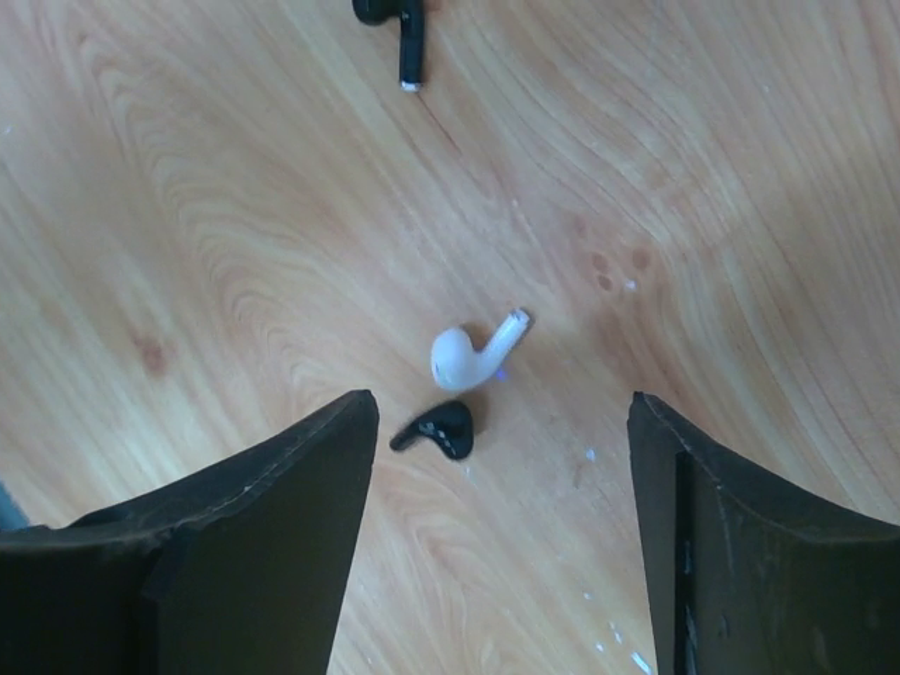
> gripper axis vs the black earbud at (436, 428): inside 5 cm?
Yes
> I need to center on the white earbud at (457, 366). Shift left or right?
Left
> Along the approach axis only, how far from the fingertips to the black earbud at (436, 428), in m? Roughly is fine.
0.01 m
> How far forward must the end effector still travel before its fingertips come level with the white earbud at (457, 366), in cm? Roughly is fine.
2 cm
